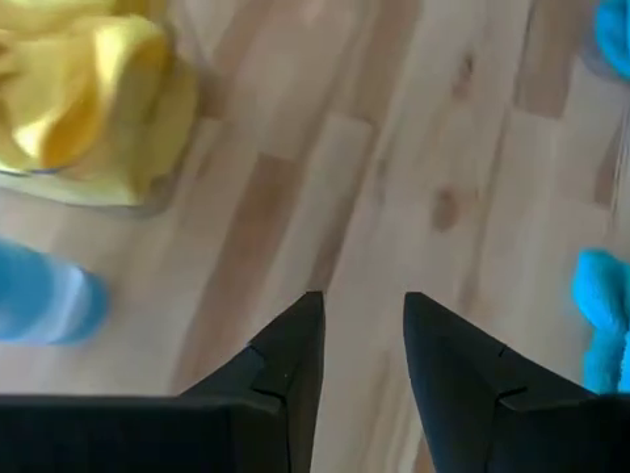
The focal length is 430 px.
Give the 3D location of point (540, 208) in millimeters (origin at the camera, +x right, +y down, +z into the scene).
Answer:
(165, -21, 305)

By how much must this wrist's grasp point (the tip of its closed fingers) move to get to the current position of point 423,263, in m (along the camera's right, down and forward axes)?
(0.064, -0.001, 0.194)

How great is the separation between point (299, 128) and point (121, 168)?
13.8 cm

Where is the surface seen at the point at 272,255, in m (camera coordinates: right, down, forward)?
(-0.031, 0.014, 0.317)

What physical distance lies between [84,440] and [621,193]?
36.3 cm

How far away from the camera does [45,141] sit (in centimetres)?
24.0

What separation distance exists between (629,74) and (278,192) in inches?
11.33

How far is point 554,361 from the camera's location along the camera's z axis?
0.896 ft

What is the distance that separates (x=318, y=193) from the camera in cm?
32.8

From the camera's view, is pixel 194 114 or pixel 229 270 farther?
pixel 194 114

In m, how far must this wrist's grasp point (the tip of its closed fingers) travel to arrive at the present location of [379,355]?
0.191

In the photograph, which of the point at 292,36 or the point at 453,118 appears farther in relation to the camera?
the point at 292,36

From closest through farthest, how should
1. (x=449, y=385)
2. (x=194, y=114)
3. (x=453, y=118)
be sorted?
(x=449, y=385) → (x=453, y=118) → (x=194, y=114)

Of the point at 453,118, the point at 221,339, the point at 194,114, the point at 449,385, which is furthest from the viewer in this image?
the point at 194,114

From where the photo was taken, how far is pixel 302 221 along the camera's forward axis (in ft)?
1.059

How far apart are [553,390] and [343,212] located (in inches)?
10.46

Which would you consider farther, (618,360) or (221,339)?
(221,339)

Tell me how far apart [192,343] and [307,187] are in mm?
143

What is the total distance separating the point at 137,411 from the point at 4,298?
0.795 ft

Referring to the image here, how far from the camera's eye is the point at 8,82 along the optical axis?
0.262 metres

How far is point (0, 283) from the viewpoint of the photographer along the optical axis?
0.224m

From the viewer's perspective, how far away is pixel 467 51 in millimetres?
351

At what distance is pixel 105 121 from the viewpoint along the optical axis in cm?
24.6

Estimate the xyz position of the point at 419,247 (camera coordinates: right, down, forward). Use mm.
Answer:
(76, 8, 307)

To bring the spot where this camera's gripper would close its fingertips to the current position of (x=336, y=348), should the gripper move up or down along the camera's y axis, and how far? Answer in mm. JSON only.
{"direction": "down", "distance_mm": 57}

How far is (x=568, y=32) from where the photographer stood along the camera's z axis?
34.6 centimetres

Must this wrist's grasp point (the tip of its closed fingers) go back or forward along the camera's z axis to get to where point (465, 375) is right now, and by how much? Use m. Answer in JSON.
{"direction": "back", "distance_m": 0.039}
